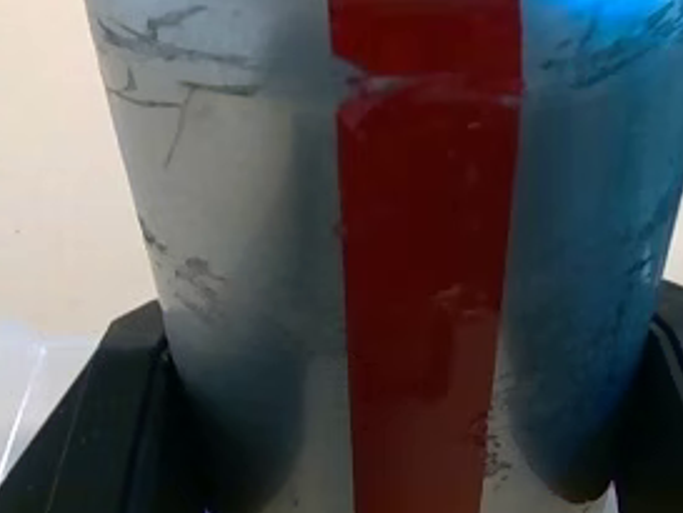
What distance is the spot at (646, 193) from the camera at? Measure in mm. The spot at (646, 193) appears at a camera distance of 89 millimeters.
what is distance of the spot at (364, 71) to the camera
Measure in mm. The depth of the spot at (364, 71) is 73 millimeters.
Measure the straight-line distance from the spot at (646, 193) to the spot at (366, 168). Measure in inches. Measured point to point, the spot at (646, 193) and the spot at (366, 168) are 1.1 inches apart.
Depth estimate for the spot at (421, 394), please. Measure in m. From where the picture was taken, the spot at (421, 394) is about 0.093 meters away.
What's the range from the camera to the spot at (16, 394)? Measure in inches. The spot at (16, 394) appears at a camera distance of 10.8 inches.
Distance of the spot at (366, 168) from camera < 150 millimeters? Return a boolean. True
